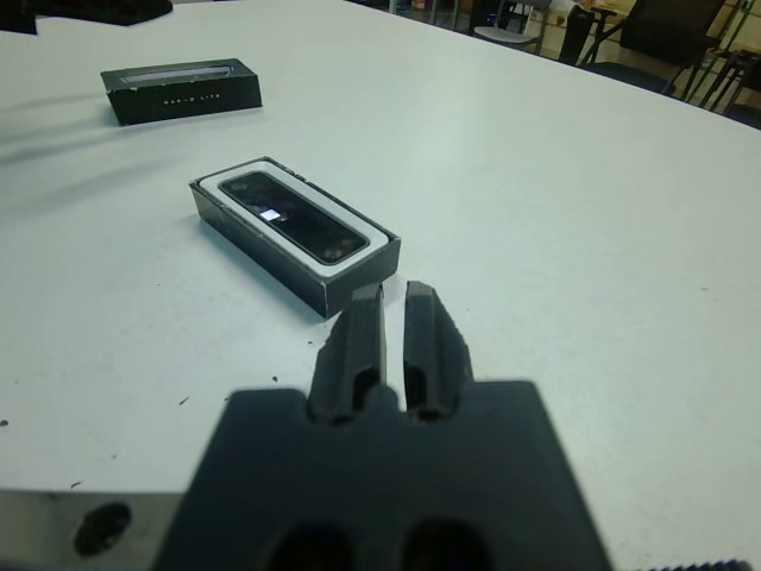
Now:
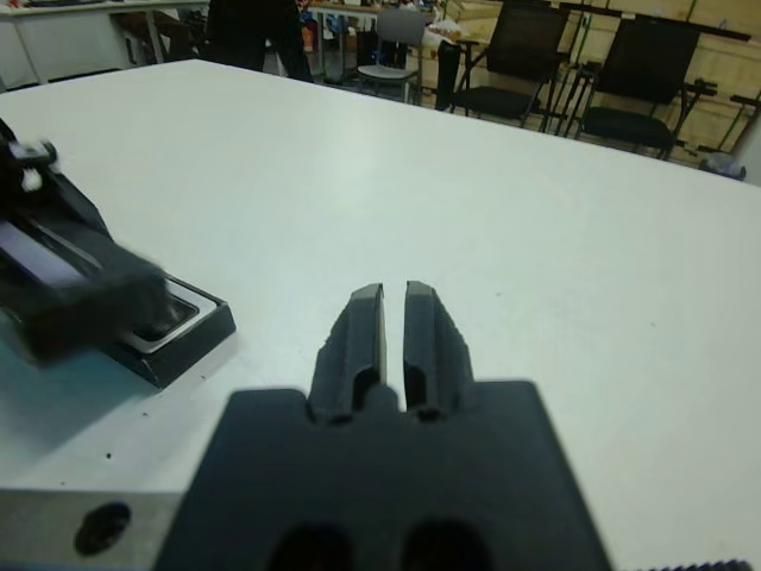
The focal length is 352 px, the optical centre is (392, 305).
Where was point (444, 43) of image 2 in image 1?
[576, 9]
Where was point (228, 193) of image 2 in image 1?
[373, 128]
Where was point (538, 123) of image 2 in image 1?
hidden
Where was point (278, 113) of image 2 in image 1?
[416, 55]
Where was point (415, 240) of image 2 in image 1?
[588, 209]
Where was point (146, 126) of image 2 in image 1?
[286, 53]
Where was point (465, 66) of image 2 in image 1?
[595, 37]
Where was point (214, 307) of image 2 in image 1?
[386, 241]
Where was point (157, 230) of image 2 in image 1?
[305, 154]
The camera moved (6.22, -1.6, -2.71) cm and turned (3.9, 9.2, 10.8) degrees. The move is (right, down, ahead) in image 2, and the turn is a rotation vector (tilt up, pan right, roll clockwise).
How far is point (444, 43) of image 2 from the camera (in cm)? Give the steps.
Same point in image 1: (576, 9)
Lens distortion: small
Corrected for the turn = (576, 9) rotated by (-3.9, -9.2, -10.8) degrees = (453, 41)
Shift in x = 453 - 444 = 9 px, too small to triangulate
Depth ≈ 215.5 cm
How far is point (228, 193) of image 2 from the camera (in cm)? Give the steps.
Same point in image 1: (373, 128)
Lens distortion: small
Corrected for the turn = (373, 128) rotated by (-3.9, -9.2, -10.8) degrees = (286, 164)
Shift in x = 286 - 228 = 58 px
Pixels from centre = 286 - 392 = -106 px
Depth = (focal length × move right - pixels from centre × move ahead) / shift = (352 × 6.22 - (-106) × (-2.71)) / 58 = (2189.44 - 287.26) / 58 = 1902.18 / 58 = 32.8 cm
